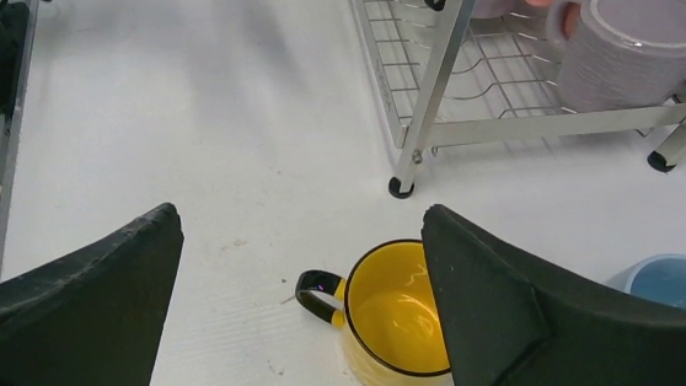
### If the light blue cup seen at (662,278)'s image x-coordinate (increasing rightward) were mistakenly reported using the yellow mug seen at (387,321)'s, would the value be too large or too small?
too small

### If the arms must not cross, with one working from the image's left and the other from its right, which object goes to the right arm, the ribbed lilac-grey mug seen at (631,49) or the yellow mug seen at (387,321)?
the ribbed lilac-grey mug

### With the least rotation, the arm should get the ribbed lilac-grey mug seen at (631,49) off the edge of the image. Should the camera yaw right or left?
left

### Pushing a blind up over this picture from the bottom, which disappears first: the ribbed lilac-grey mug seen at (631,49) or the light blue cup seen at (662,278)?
the light blue cup

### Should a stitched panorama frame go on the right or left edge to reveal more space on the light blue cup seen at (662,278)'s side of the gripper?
right

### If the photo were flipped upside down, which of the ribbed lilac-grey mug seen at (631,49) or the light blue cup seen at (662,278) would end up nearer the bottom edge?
the ribbed lilac-grey mug

